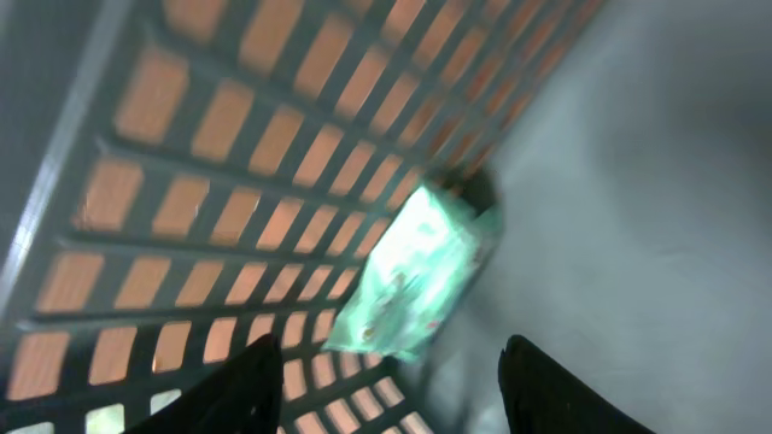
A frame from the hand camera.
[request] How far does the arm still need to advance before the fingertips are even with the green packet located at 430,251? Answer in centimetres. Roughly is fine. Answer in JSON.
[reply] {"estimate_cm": 13}
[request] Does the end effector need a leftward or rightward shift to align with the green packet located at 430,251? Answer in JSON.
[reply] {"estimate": "right"}
